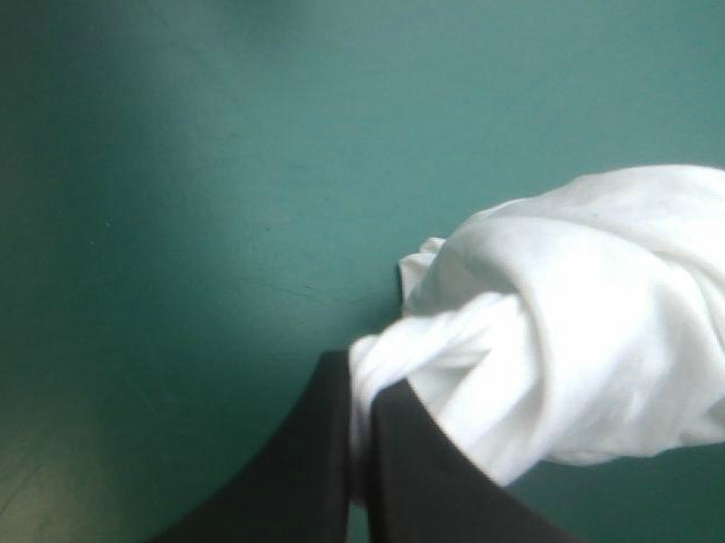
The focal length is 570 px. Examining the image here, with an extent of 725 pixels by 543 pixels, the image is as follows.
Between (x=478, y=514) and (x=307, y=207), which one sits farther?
(x=307, y=207)

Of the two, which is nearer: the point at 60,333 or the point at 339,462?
the point at 339,462

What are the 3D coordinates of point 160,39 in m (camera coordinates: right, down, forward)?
(-0.125, -0.143, 0.345)

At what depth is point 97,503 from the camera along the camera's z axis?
28.4 centimetres

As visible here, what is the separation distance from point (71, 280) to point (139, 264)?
0.035 meters

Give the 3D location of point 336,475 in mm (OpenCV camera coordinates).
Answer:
(-3, 26, 75)

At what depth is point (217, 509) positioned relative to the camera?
0.220ft

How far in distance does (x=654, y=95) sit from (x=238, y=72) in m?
0.271

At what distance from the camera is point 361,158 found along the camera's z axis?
0.342 m

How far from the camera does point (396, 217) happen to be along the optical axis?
335mm

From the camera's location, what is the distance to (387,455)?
80 mm

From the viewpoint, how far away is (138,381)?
0.300m

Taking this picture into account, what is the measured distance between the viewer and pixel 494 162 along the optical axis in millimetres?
352

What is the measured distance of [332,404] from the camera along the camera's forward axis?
0.093 meters

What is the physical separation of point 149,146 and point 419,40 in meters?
0.184

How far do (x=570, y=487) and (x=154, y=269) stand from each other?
0.256 meters

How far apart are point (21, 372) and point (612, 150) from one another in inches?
14.34

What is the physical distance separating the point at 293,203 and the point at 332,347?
8.6 centimetres

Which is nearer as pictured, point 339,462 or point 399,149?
point 339,462

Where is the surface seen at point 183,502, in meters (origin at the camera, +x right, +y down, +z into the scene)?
(-0.089, 0.115, 0.291)

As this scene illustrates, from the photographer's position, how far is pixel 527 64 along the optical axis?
37.3 centimetres
